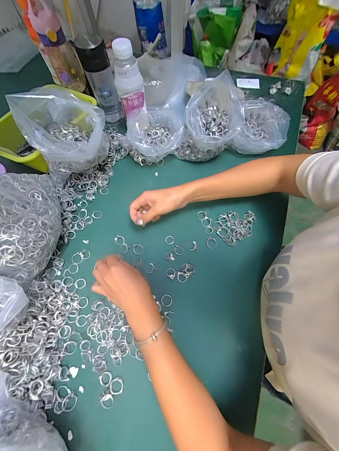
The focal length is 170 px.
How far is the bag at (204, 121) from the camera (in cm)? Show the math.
Endpoints: (225, 70), (201, 162)
True span ≈ 24.4 cm
Span in pixels = √((225 − 201)² + (162 − 70)²) = 95 px
Depth = focal length × true span ÷ span in pixels = 170 × 24.4 ÷ 95 = 43.7 cm
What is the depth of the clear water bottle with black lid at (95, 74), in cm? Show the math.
Endpoints: (85, 35), (119, 121)
True span ≈ 25.2 cm
Span in pixels = √((119 − 85)² + (121 − 35)²) = 92 px
Depth = focal length × true span ÷ span in pixels = 170 × 25.2 ÷ 92 = 46.6 cm
